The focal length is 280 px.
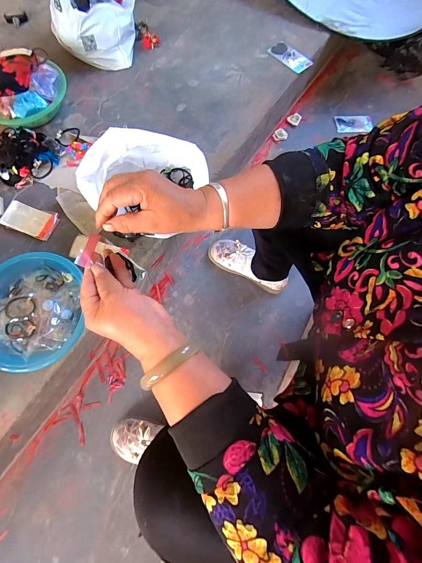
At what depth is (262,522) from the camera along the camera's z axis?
0.810 feet

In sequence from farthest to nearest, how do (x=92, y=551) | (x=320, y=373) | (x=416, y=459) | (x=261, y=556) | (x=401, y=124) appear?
(x=92, y=551) > (x=320, y=373) > (x=401, y=124) > (x=261, y=556) > (x=416, y=459)

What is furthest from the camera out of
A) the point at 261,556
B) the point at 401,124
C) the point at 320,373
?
the point at 320,373

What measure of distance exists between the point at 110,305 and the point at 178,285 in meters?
0.55

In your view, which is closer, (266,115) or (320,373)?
(320,373)

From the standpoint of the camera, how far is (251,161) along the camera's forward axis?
0.98m

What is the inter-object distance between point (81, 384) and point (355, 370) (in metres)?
0.69

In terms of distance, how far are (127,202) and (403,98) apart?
1.37m

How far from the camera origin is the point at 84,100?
0.75 metres

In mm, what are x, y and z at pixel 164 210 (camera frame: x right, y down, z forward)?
(-52, -78, 290)

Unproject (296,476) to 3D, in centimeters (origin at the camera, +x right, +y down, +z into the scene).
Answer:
(6.8, 15.8, 26.5)

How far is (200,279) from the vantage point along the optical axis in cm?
84.8

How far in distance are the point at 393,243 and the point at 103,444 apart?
765mm

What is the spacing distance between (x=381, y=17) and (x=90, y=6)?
960mm

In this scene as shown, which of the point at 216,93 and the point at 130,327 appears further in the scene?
the point at 216,93

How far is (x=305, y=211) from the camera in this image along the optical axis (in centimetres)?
36.1

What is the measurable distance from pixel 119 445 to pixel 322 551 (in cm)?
58.4

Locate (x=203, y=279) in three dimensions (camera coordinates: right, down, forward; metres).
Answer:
(-0.030, -0.018, 0.849)

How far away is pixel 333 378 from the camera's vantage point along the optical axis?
0.963 ft

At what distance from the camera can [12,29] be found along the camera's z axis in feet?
2.61

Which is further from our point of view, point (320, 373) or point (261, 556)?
point (320, 373)

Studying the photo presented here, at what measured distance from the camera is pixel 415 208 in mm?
252

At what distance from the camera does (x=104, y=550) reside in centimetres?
68.0
